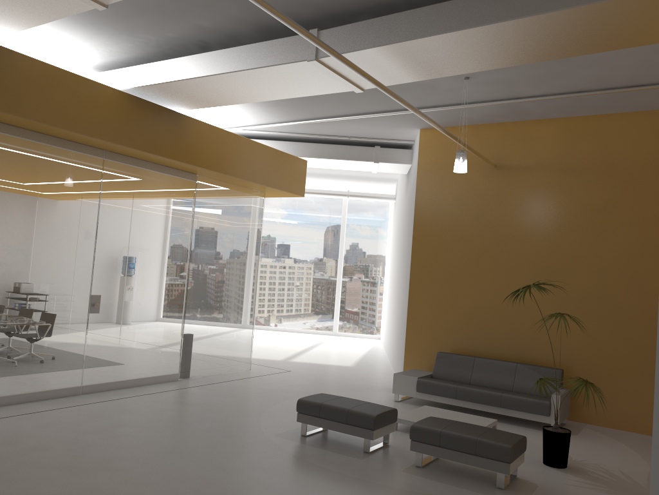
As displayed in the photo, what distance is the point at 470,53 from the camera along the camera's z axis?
5502 mm

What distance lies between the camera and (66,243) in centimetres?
733

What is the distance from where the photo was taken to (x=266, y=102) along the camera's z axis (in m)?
9.13

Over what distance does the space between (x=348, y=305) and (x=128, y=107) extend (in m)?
11.5

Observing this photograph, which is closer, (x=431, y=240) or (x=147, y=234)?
(x=147, y=234)

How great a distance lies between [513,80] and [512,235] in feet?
8.46

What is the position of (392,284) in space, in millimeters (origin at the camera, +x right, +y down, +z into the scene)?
(1550, 905, 13955)

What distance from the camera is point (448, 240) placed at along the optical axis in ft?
31.2

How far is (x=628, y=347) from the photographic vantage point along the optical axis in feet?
26.1

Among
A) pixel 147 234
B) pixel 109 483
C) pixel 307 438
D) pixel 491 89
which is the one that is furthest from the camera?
pixel 147 234

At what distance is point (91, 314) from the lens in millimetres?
7678

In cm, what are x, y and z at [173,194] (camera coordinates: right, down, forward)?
(-241, -81, 880)

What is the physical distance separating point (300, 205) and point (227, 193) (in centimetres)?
839

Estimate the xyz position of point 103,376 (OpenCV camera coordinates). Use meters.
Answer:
(-3.11, 1.78, 7.87)

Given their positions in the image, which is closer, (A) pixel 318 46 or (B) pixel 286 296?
(A) pixel 318 46

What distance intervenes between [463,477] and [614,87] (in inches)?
205

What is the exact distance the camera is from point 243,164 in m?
9.37

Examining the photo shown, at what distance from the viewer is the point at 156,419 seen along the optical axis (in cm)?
663

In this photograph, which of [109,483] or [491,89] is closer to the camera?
[109,483]

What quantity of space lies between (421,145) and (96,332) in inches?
236

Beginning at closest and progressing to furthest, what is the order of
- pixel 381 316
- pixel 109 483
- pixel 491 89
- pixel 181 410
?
1. pixel 109 483
2. pixel 181 410
3. pixel 491 89
4. pixel 381 316

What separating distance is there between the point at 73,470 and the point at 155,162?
4729 millimetres

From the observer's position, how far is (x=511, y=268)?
892 cm
